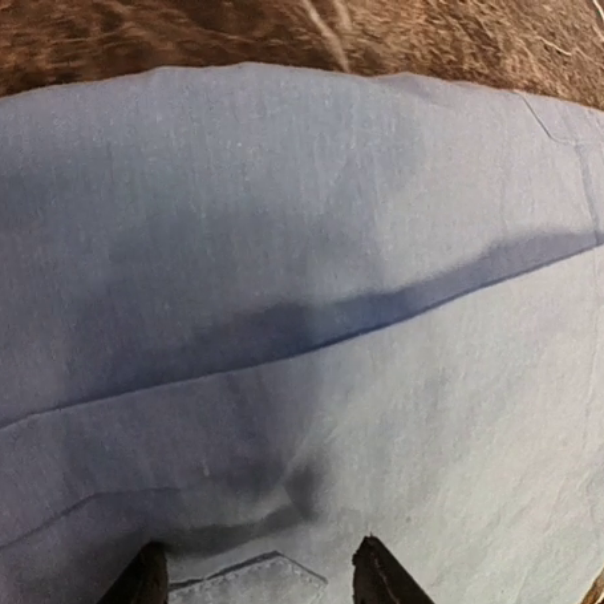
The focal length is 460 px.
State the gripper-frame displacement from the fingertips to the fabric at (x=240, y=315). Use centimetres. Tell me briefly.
Estimate: 0.5 cm left, 5.0 cm up and 2.2 cm forward.
